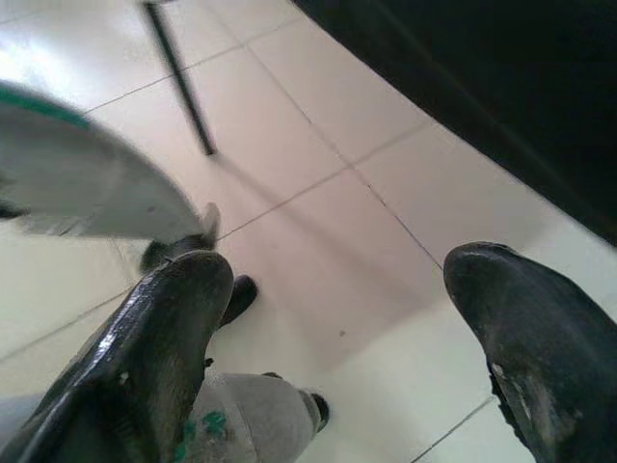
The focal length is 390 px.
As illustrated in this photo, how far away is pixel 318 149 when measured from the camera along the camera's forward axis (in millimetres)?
1014

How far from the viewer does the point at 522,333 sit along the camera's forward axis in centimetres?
7.4

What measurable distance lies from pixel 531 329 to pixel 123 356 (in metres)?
0.07

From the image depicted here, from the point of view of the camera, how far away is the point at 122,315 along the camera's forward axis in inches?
2.67

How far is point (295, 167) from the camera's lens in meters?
0.98

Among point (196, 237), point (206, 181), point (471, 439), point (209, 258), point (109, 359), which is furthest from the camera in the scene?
point (206, 181)

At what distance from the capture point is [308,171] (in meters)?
0.98

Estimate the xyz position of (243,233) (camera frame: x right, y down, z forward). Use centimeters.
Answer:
(-15.1, 2.0, 90.0)

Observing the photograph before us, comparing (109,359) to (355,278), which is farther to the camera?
(355,278)

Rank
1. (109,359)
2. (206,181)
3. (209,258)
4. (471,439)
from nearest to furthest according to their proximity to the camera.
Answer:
(109,359), (209,258), (471,439), (206,181)

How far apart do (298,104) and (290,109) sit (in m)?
0.03

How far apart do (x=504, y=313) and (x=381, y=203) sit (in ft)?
2.83

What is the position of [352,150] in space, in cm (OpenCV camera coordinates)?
(11.2, -19.3, 101.0)

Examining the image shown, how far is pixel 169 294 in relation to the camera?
7.4 cm

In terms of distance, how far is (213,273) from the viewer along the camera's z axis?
3.65 inches

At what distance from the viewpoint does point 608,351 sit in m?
0.06

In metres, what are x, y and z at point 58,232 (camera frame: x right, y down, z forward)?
(-0.218, 0.007, 0.337)

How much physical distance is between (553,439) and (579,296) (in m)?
0.02

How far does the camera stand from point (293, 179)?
967 mm

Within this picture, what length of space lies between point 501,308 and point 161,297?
2.71 inches

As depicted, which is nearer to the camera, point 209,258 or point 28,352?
point 209,258

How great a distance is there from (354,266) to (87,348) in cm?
82.3

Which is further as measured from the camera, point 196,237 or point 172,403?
point 196,237
